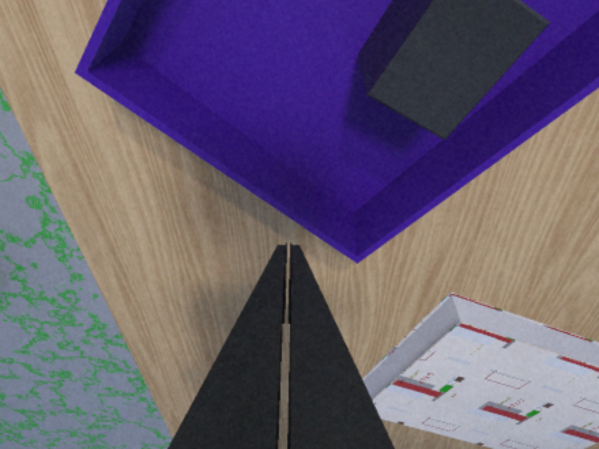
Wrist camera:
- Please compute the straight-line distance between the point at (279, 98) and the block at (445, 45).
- Approx. 85 mm.
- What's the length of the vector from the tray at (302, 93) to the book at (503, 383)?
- Approx. 256 mm.
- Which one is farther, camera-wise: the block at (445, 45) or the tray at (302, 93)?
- The tray.
